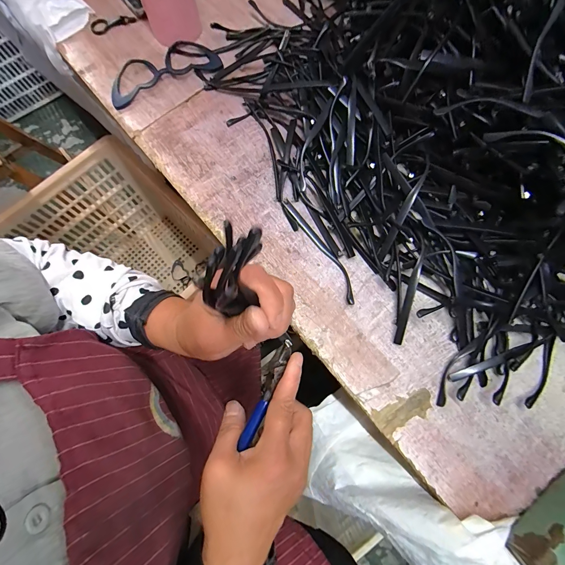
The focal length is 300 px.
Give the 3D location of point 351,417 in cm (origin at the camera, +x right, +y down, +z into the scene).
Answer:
(8.5, 16.6, 37.4)

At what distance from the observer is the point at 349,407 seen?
0.388 meters

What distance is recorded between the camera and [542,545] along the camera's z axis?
239 millimetres

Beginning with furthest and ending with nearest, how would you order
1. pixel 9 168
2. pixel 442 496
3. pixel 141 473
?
1. pixel 9 168
2. pixel 442 496
3. pixel 141 473

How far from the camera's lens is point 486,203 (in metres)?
0.315

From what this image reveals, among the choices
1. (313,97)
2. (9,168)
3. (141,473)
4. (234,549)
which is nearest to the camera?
(234,549)

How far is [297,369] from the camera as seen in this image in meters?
0.247

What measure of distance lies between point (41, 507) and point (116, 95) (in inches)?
17.59

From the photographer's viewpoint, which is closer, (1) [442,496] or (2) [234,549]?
(2) [234,549]

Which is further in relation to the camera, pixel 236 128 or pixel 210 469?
pixel 236 128

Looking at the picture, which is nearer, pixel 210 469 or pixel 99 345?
pixel 210 469

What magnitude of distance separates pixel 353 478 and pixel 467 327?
7.97 inches

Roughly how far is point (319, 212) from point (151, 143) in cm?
22.9

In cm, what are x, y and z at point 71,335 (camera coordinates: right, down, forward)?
(-15.4, 3.9, 22.3)

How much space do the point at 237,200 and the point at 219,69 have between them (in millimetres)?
197

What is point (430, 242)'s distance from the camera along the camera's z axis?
1.100ft

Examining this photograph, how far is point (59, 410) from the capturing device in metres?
0.183

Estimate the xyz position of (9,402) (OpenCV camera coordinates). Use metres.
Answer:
(-0.158, 0.070, 0.176)

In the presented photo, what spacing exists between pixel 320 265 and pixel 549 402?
0.262 meters

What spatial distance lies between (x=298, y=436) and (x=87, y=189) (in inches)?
35.30

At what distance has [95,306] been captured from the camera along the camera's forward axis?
10.25 inches

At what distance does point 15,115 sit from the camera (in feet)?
4.278

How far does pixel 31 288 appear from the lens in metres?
0.237
